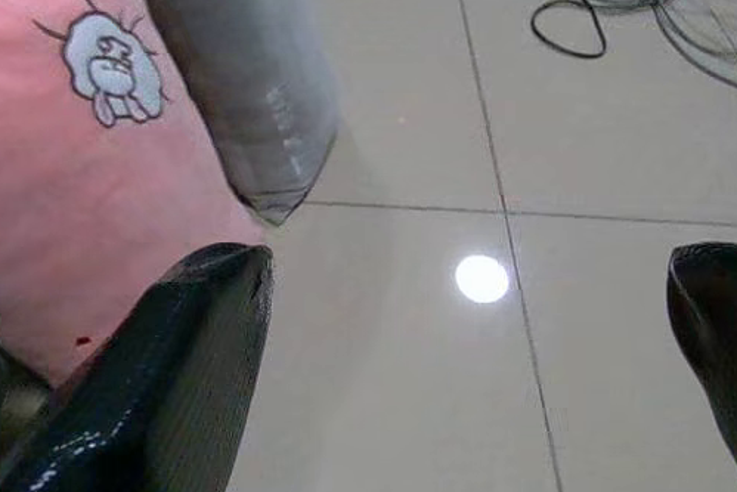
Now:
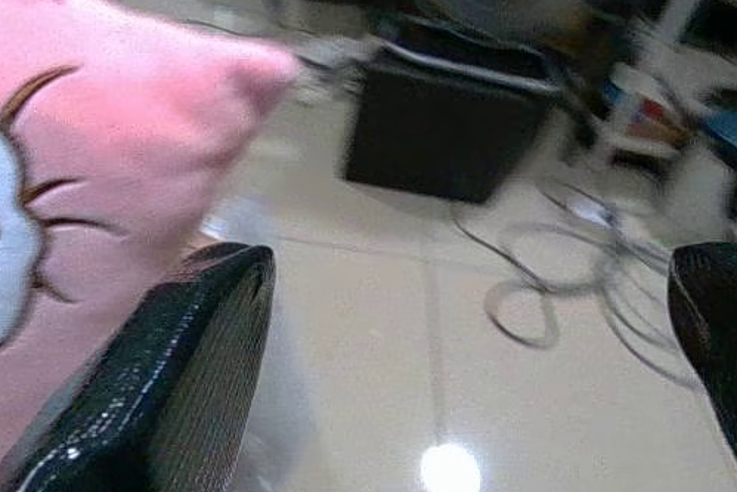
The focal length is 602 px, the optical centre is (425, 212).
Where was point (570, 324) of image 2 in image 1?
[623, 38]
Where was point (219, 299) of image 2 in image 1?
on the gripper
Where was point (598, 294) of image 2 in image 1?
[652, 11]
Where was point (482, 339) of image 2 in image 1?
[526, 51]
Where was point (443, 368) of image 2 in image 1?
[485, 77]
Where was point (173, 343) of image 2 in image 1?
on the gripper
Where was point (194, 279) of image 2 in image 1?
on the gripper
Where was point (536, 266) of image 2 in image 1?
out of view
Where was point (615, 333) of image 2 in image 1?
[674, 47]
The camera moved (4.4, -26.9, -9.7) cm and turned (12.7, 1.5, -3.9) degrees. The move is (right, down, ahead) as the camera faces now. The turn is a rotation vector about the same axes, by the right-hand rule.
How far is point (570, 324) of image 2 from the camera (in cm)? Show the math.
Same point in image 1: (623, 38)
Lens distortion: small
Corrected for the turn = (623, 38) rotated by (-12.7, -1.5, 3.9) degrees = (605, 189)
Parallax in y = 189 - 324 = -135 px
Pixels from centre = 189 - 212 = -23 px
Depth = (focal length * move down - pixels from centre * move ahead) / parallax = (602 * (-26.9) - (-23) * (-9.7)) / (-135) = (-16193.8 - 223.1) / (-135) = -16416.9 / (-135) = 121.6 cm
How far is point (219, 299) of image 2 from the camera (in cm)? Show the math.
Same point in image 1: it moves with the camera, so can't triangulate
Depth by eye ~ 7.5 cm
